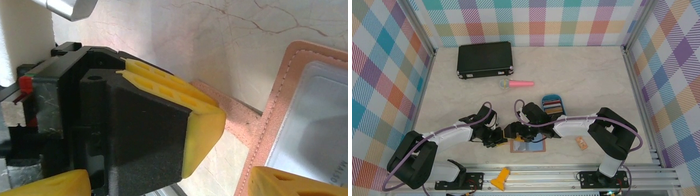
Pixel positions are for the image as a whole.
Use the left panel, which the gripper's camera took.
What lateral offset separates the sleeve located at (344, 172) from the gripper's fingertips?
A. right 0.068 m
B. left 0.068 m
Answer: A
